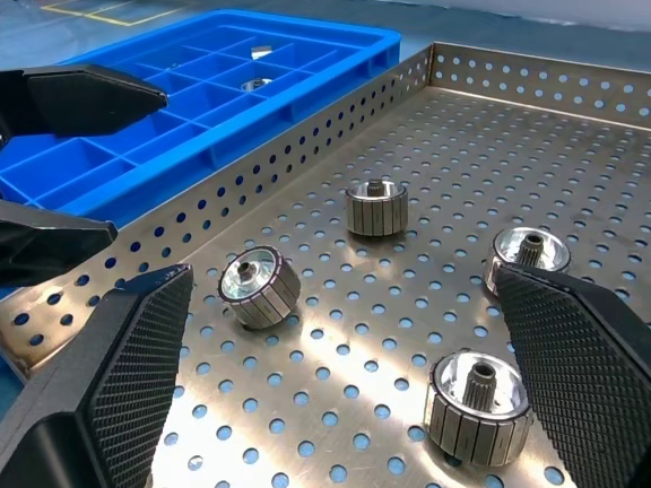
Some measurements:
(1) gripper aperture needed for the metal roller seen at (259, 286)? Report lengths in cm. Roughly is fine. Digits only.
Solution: 4
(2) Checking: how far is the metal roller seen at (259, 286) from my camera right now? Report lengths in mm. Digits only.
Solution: 219
